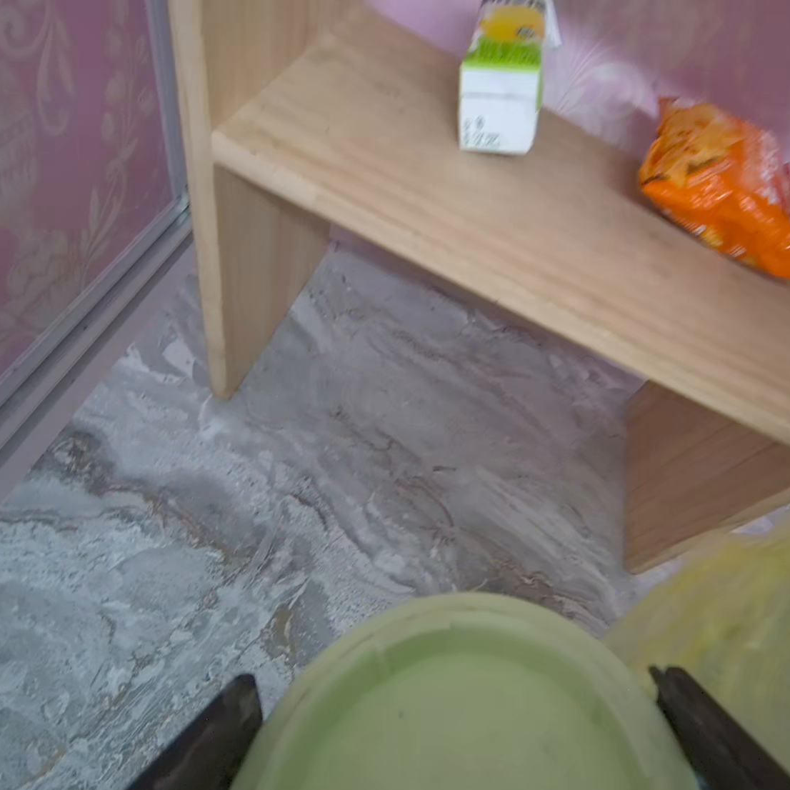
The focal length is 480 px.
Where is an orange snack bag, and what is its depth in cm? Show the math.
Position in the image: (716, 180)
Endpoints: (712, 247), (768, 132)
Apparent size = √((768 - 712)² + (247 - 132)²) = 128 px
True size ≈ 8.5 cm
Distance = focal length × true size / apparent size = 480 × 8.5 / 128 = 31.9 cm
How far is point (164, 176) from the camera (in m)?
0.49
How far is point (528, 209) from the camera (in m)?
0.28
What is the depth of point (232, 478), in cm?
36.1
